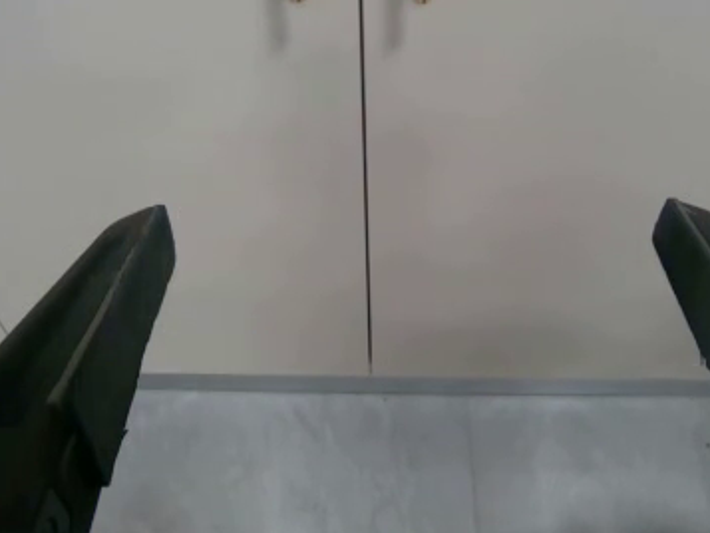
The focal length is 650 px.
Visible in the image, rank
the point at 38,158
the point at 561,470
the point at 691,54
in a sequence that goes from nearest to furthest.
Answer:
1. the point at 691,54
2. the point at 38,158
3. the point at 561,470

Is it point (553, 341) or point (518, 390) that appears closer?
point (553, 341)

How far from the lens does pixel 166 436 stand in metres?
0.816

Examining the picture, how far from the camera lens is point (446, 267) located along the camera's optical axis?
2.034ft

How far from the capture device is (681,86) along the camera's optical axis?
47.6 centimetres

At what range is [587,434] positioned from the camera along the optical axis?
31.45 inches

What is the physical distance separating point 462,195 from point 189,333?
33.4cm

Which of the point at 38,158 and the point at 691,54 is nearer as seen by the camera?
the point at 691,54

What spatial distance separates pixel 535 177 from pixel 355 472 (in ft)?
1.392

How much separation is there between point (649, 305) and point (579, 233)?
5.26 inches

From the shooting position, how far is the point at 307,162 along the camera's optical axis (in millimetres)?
539

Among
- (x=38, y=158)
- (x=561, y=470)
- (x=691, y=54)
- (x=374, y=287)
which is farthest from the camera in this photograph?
(x=561, y=470)

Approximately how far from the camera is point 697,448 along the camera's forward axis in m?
0.786

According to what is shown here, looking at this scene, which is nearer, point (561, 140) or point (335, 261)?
point (561, 140)

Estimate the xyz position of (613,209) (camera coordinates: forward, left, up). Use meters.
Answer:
(0.564, -0.230, 0.050)

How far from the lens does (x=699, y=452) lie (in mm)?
784

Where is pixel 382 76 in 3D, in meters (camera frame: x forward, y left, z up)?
(0.480, -0.022, 0.142)

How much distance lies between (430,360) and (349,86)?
0.350 meters

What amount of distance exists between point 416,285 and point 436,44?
0.252 meters

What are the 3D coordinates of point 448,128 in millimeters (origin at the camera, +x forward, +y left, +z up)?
(510, -75, 110)

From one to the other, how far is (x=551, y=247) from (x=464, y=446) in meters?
0.314

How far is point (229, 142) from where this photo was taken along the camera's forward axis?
20.77 inches

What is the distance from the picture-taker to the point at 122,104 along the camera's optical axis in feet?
1.661
